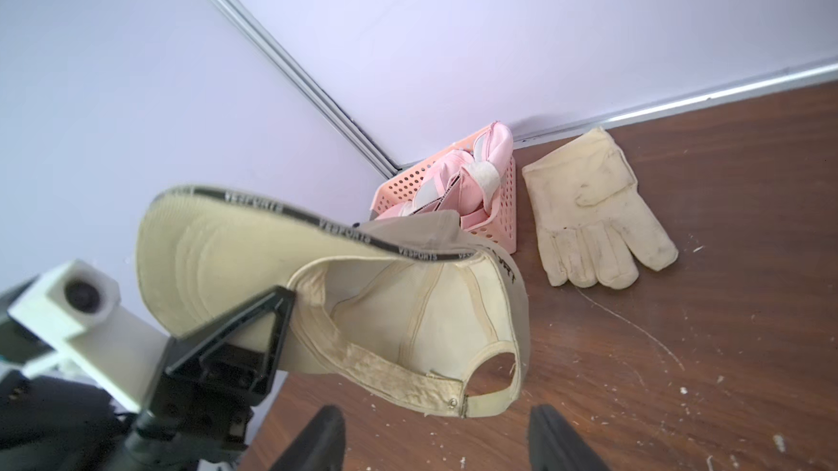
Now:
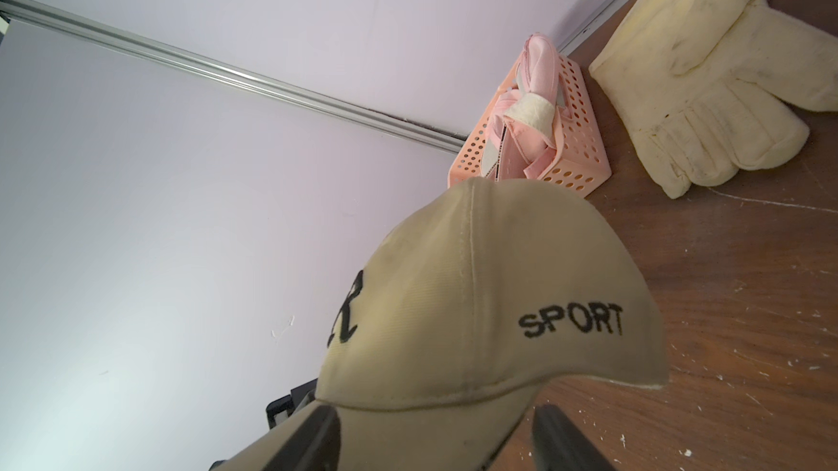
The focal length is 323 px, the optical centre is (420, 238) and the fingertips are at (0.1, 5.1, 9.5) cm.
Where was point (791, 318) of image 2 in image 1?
[600, 388]
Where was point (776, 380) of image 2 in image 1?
[581, 428]
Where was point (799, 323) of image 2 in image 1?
[603, 392]
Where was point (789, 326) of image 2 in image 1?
[598, 393]
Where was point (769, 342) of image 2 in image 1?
[584, 401]
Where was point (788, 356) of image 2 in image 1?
[592, 413]
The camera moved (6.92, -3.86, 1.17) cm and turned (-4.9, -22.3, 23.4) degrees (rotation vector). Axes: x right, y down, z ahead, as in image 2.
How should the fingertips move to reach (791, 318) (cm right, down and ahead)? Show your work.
Match in image 1: (600, 388)
Lens distortion: small, but non-square pixels can throw off triangulation
Estimated depth ≈ 21.1 cm
Right of the camera ≈ 24.4 cm
Down from the camera ≈ 5.0 cm
From the fingertips = (right, down, depth) - fingertips = (24.4, 5.0, 21.1) - (0.1, 5.1, 9.5) = (24.3, -0.1, 11.6) cm
Between the fingers? no
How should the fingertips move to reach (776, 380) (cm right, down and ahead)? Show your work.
Match in image 1: (581, 428)
Lens distortion: small, but non-square pixels can throw off triangulation
Estimated depth ≈ 21.3 cm
Right of the camera ≈ 23.6 cm
Down from the camera ≈ 8.8 cm
From the fingertips = (right, down, depth) - fingertips = (23.6, 8.8, 21.3) - (0.1, 5.1, 9.5) = (23.5, 3.7, 11.8) cm
Between the fingers? no
